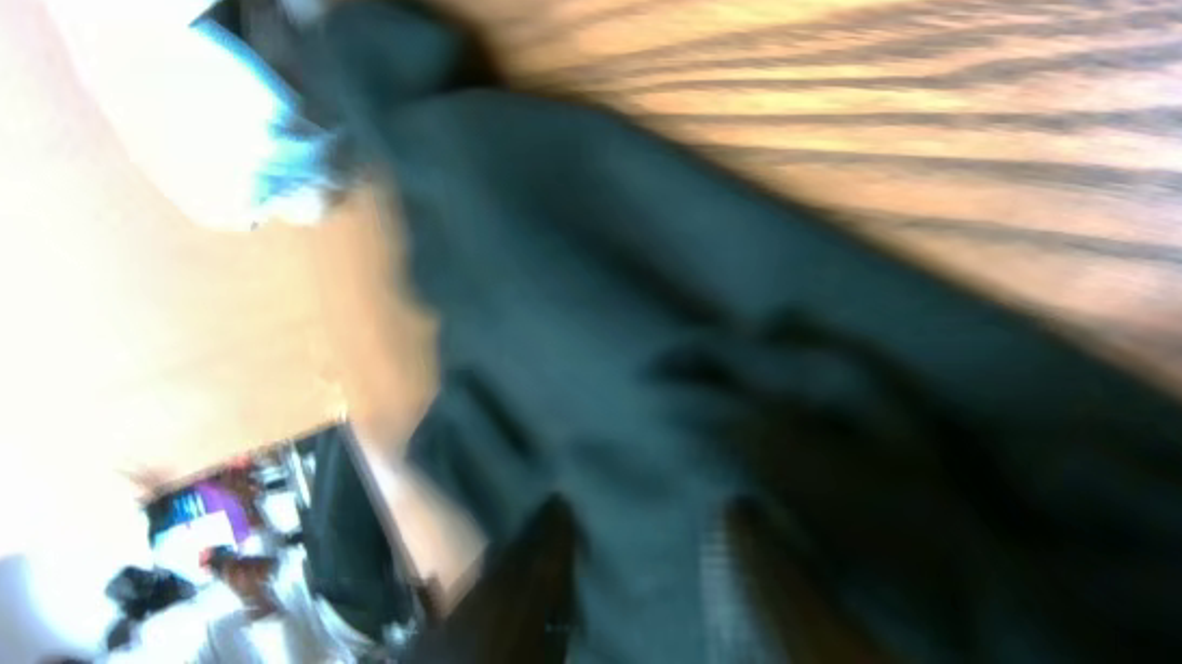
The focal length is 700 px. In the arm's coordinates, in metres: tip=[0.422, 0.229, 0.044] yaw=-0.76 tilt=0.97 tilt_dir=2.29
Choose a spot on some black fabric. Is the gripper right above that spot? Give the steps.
Black fabric: at (703, 353)
Going straight down, the gripper lands at: (859, 427)
Gap right in the image ≈ -0.040 m
Gap up in the image ≈ -0.003 m
Image right, in the arm's axes = (cos(yaw), sin(yaw)) = (cos(-0.76), sin(-0.76)) = (0.725, -0.689)
Image up, in the arm's axes = (-sin(yaw), cos(yaw)) = (0.689, 0.725)
Move = gap right × image right + gap up × image up = -0.040 × (0.725, -0.689) + (-0.003) × (0.689, 0.725) = (-0.031, 0.025) m
Target = tip + move = (0.422, 0.229) + (-0.031, 0.025) = (0.391, 0.254) m
Distance to move = √((-0.031)² + 0.025²) = 0.040 m
Lined up (within 0.02 m)? 0.040 ≥ 0.02, so no
